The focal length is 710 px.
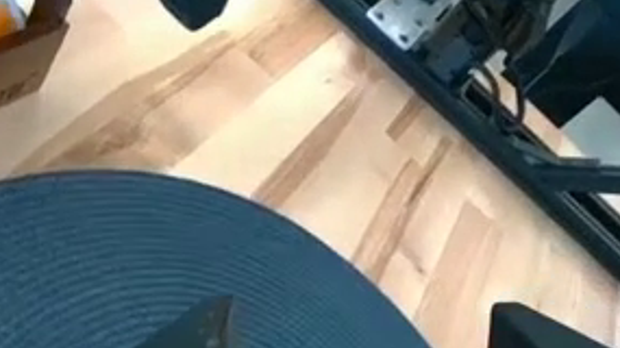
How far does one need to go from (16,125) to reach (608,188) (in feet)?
1.63

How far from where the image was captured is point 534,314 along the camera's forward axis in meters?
0.10

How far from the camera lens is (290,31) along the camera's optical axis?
0.59m

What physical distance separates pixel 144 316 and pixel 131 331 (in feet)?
0.04

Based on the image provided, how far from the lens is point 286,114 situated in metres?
0.51

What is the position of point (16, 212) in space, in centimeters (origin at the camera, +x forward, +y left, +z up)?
(33.1, 13.8, -1.8)

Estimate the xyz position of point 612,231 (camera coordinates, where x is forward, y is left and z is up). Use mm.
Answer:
(694, -299, -57)

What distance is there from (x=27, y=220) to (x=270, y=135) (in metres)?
0.20

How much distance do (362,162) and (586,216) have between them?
0.26 metres

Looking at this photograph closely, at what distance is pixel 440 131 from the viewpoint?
632mm

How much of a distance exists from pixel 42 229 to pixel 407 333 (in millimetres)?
228

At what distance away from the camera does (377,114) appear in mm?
587

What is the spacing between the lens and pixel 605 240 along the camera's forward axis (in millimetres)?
652

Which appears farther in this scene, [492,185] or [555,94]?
[555,94]

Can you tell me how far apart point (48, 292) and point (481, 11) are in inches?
17.10

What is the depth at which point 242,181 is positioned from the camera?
0.44 meters

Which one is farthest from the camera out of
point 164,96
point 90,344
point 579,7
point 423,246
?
point 579,7

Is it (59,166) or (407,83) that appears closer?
(59,166)

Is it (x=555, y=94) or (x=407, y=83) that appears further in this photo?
(x=555, y=94)

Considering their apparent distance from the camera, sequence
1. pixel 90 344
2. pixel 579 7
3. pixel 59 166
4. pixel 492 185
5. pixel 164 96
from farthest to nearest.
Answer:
pixel 579 7
pixel 492 185
pixel 164 96
pixel 59 166
pixel 90 344

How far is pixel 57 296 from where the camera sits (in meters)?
0.32

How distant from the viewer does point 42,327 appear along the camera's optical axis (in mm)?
302

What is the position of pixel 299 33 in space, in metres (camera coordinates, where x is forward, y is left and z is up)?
(0.593, 0.009, 0.116)
